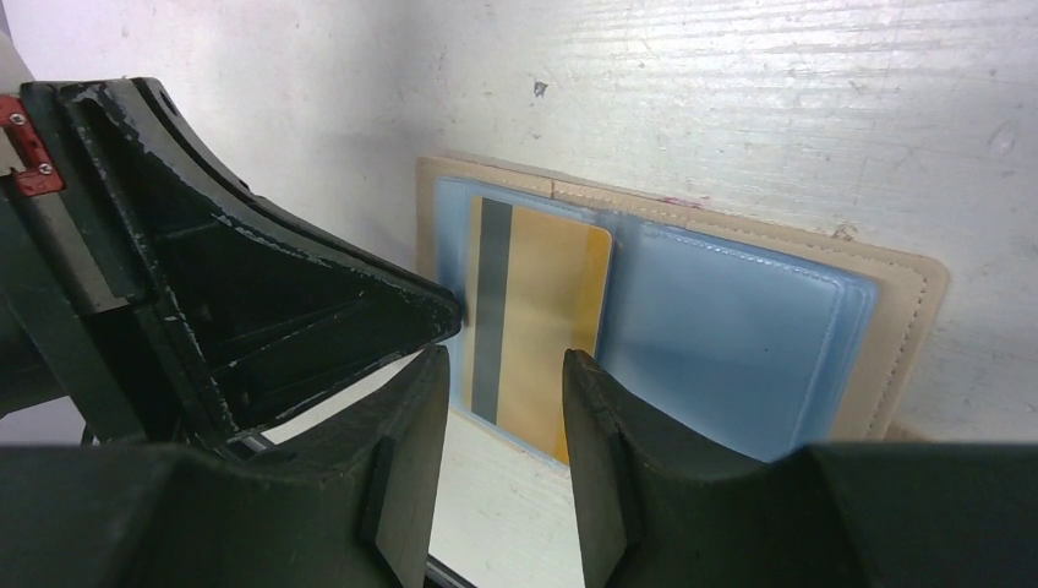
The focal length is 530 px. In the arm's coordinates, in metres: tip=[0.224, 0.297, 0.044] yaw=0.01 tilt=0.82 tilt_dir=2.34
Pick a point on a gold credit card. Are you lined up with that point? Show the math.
Gold credit card: pixel (539, 254)
Spot straight below the gripper: (568, 322)
Error right in the image: about -0.013 m
Error up in the image: about 0.021 m
Image right, in the arm's axes = (cos(yaw), sin(yaw)) = (cos(0.01), sin(0.01)) = (1.000, 0.010)
Image up, in the arm's axes = (-sin(yaw), cos(yaw)) = (-0.010, 1.000)
Move = error right * image right + error up * image up = -0.013 * (1.000, 0.010) + 0.021 * (-0.010, 1.000) = (-0.013, 0.021) m
New position = tip + move = (0.224, 0.297) + (-0.013, 0.021) = (0.211, 0.318) m
Distance to move = sqrt((-0.013)^2 + 0.021^2) = 0.025 m
Lined up (within 0.02 m)? 0.025 >= 0.02, so no
